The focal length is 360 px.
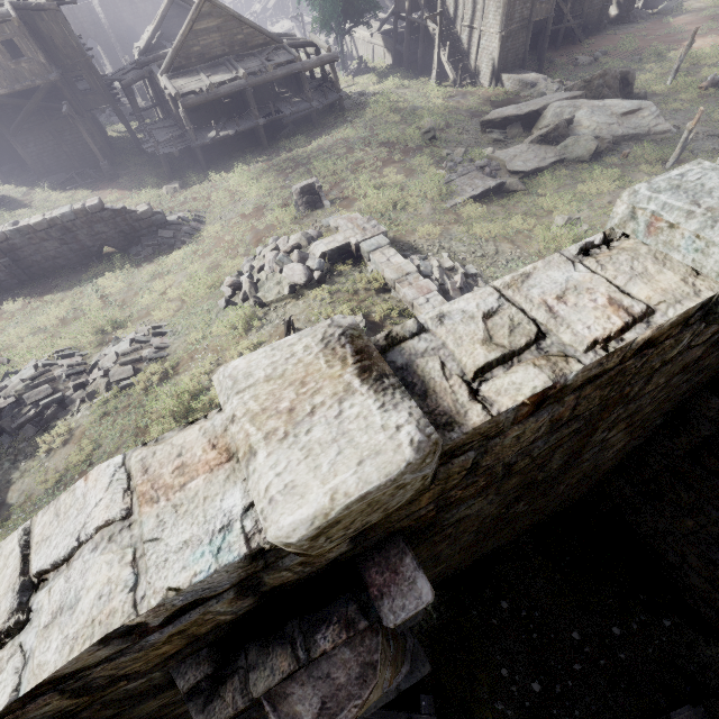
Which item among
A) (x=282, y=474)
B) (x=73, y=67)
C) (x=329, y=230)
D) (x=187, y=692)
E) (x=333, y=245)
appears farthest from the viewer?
(x=73, y=67)

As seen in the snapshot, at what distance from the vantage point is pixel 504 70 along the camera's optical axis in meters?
29.0

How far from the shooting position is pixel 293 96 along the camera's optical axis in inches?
1078

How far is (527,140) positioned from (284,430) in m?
23.8

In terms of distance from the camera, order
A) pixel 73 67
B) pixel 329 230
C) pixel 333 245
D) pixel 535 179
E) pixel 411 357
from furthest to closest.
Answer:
pixel 73 67 → pixel 535 179 → pixel 329 230 → pixel 333 245 → pixel 411 357

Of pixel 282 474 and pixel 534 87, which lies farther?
pixel 534 87

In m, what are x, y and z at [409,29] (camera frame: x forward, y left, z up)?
(32.56, -4.53, 29.87)

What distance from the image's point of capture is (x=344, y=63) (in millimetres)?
36469

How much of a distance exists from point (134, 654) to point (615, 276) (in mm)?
2698

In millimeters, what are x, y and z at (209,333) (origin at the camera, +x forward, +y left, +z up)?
(12219, 5098, 897)

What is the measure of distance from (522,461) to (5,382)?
54.4 feet

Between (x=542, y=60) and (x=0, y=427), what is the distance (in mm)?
42520

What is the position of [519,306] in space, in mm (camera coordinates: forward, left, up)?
(1764, -785, 262)

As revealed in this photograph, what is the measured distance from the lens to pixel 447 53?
2972 cm

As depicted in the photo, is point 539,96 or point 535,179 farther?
point 539,96

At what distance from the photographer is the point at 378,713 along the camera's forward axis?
16.3 feet

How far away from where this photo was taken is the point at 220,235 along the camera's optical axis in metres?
17.9

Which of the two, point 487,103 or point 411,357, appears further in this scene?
point 487,103

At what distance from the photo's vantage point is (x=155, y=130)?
26.5 meters

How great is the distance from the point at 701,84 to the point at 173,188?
114 ft

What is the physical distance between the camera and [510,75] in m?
28.2

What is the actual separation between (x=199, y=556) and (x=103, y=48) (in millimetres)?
71257

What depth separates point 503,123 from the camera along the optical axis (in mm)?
21906
